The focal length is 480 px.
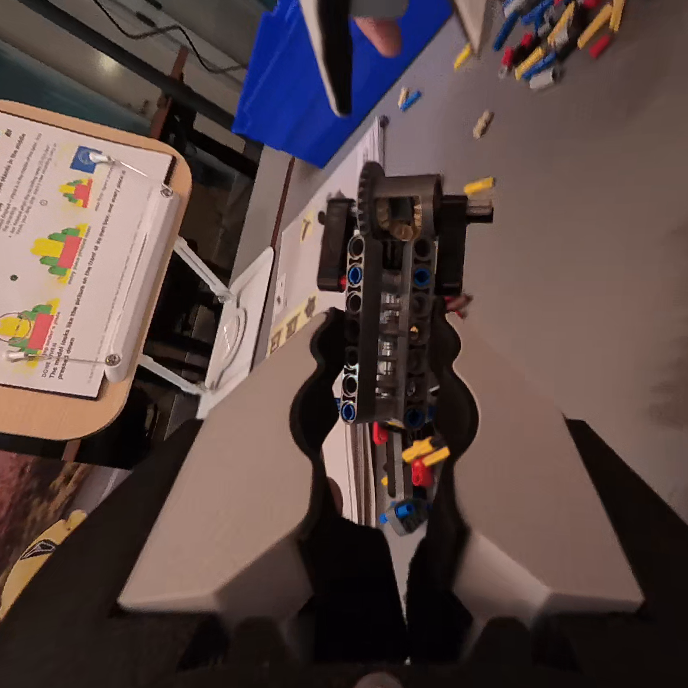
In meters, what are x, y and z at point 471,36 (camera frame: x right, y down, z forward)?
(0.042, -0.097, 0.155)

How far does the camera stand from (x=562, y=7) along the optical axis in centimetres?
27.6

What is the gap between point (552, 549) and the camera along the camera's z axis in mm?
66

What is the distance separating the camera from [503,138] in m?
0.291

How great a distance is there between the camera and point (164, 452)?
89 millimetres

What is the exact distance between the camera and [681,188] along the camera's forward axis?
0.592ft

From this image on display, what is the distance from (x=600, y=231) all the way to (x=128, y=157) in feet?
1.691

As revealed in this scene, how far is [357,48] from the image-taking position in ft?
1.437

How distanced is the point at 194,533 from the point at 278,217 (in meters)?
0.614

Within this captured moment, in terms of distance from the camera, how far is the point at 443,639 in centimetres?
19.8

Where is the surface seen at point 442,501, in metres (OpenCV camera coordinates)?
(0.017, 0.026, 0.076)

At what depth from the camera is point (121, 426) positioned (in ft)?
6.584

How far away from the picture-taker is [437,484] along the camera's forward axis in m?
0.241

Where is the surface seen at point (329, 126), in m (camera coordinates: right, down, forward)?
(-0.011, -0.222, 0.512)
